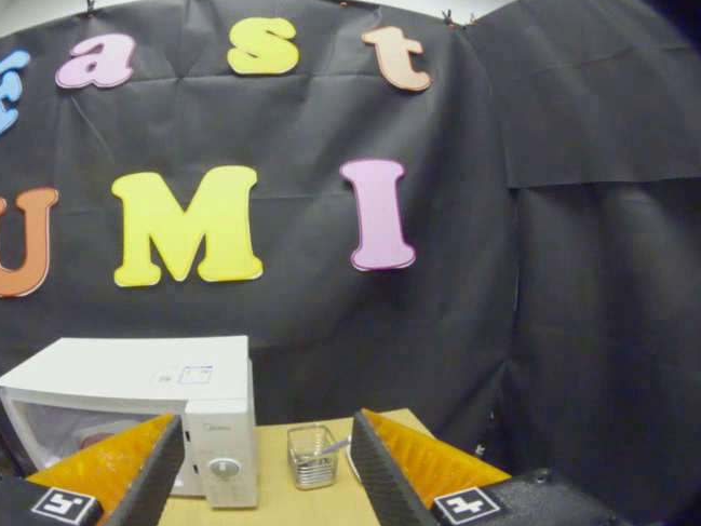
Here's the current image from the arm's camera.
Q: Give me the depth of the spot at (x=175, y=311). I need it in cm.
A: 70.7
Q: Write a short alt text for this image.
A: A gripper's view of a tabletop in front of a black backdrop decorated with bright letters.
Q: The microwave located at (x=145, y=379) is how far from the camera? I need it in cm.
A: 40.8
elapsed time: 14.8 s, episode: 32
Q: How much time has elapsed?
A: The elapsed time is 14.8 s.
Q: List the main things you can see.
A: Microwave, wire basket, colourful letters, black cloth, table, gripper fingers
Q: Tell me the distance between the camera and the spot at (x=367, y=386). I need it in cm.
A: 85.5
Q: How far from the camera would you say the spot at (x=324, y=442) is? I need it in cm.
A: 56.5
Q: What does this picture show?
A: Two orange gripper fingers point toward a light wooden table holding a white microwave and a small metal basket, with colourful letters on a black cloth behind.
